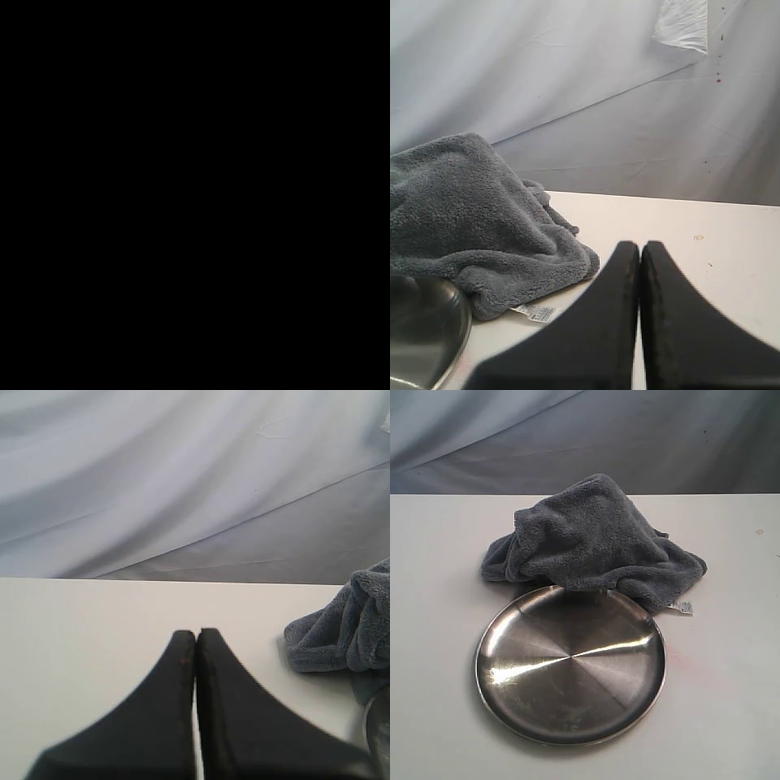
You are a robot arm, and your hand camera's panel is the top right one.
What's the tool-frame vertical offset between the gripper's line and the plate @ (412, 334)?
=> Down: 7.9 inches.
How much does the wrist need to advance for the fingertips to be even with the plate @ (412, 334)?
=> Approximately 8.4 inches.
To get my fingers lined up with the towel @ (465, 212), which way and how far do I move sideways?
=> Left: 7.6 inches.
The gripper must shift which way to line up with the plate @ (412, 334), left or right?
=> Left.
